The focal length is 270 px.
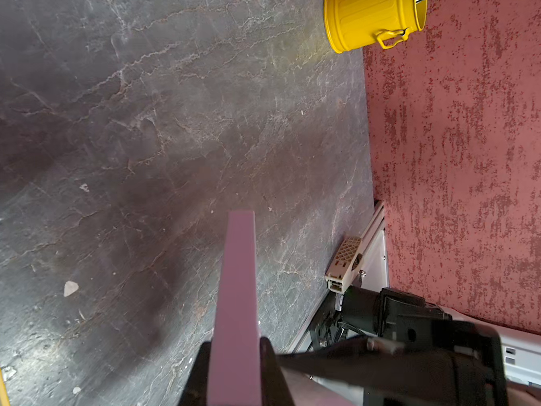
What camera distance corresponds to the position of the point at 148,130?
19.3 cm

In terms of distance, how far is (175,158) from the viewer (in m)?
0.215

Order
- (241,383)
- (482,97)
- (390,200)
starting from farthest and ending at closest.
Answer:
(390,200), (482,97), (241,383)

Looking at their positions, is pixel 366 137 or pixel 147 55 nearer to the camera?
pixel 147 55

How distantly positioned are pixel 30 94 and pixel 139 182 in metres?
0.079

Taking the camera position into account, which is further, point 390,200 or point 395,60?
point 390,200

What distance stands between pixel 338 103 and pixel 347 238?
0.227m

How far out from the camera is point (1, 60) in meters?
0.122

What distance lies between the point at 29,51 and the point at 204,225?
165 millimetres

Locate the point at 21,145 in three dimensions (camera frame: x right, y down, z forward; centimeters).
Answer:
(-13.6, -2.9, 13.1)

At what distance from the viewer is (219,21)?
24.6 centimetres

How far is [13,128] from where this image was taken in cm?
12.8

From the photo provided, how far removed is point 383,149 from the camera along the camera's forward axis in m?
0.678

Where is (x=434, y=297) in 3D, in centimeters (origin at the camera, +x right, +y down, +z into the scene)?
(41.2, 22.6, 76.3)

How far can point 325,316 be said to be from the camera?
0.449 m

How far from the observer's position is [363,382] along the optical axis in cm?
13.6

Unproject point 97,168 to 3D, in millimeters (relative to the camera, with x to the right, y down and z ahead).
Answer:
(-114, -21, 164)

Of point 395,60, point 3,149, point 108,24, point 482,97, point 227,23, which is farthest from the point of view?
point 395,60

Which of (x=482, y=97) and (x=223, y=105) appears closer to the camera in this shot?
(x=223, y=105)

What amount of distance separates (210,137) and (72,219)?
0.130m

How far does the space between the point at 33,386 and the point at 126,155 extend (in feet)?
0.466

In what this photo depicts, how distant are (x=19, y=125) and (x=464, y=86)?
0.677 meters

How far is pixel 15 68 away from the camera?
0.417 ft
